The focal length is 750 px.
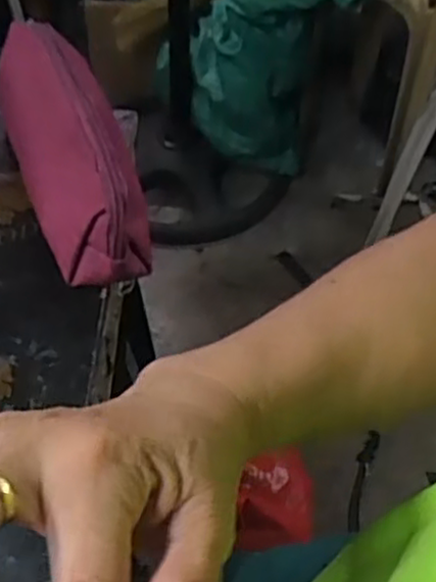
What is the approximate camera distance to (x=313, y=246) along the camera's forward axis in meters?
1.55

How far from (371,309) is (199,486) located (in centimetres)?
13.4

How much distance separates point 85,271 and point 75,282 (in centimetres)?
1.1

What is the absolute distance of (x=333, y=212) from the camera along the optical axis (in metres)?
1.62

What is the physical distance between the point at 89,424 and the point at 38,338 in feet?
0.85

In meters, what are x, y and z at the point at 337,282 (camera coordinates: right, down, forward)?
(0.053, -0.002, 0.346)

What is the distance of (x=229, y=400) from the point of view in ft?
0.88

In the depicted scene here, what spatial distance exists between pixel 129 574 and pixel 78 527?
0.02 metres

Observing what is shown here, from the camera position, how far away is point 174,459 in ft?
0.73

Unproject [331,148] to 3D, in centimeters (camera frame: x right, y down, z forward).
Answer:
(25.5, -30.8, 183.0)

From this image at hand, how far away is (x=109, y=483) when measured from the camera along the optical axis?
0.20m

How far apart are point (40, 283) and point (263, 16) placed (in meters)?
1.07

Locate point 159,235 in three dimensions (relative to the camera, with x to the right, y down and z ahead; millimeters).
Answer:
(-123, -104, 1592)

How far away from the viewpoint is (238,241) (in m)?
1.56

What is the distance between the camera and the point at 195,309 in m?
1.47

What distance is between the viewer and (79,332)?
1.527ft

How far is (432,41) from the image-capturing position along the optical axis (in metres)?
1.41
